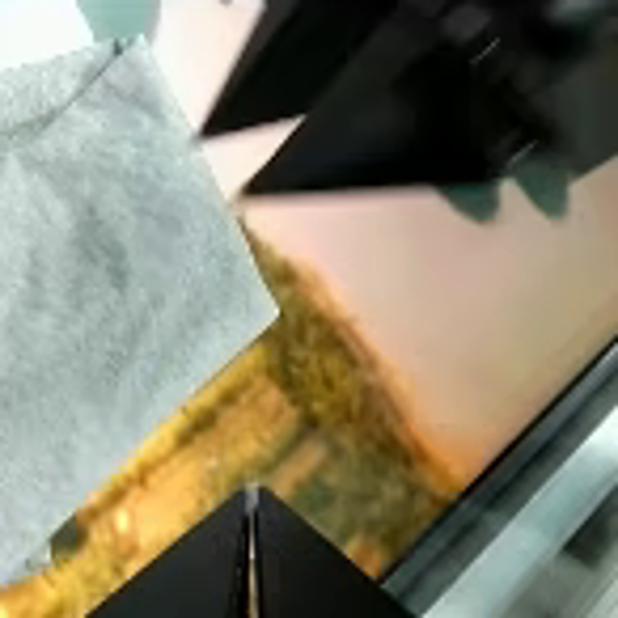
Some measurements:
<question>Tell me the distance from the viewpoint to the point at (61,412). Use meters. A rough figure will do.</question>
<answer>0.49</answer>
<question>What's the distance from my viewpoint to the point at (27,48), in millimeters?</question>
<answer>495</answer>
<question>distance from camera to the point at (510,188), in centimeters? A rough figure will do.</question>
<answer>68</answer>
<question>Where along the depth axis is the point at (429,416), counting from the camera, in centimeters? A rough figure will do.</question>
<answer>63</answer>
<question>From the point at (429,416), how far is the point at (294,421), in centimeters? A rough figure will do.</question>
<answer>10</answer>
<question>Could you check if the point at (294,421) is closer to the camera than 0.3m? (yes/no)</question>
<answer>No</answer>
